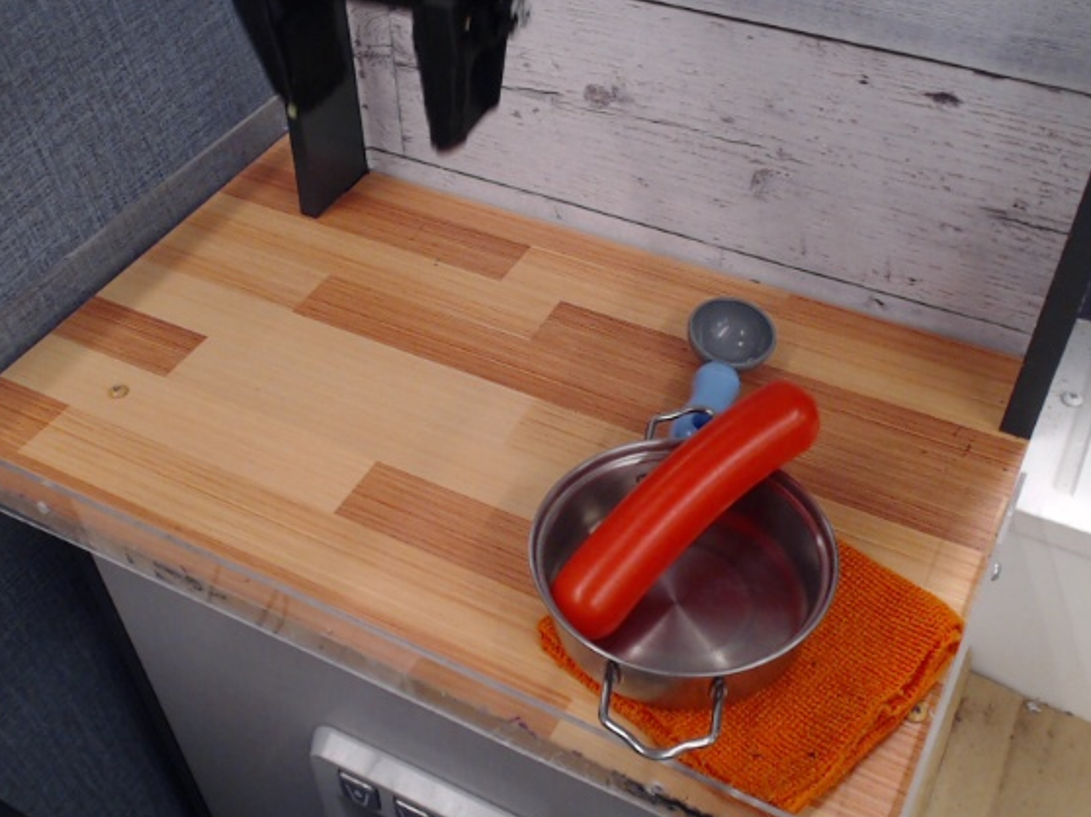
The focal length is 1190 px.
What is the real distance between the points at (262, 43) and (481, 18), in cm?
7.6
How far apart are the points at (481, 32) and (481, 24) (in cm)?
0.5
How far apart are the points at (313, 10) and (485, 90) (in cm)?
5.9
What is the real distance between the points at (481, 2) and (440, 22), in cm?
1.2
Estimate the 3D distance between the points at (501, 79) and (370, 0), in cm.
4.4
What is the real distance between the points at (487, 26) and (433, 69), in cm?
2.0
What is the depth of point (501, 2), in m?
0.314
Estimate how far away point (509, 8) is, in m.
0.316
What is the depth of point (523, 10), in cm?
32.3
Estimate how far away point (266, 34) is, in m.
0.352
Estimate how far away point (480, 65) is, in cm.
35.0
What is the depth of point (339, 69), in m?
0.383
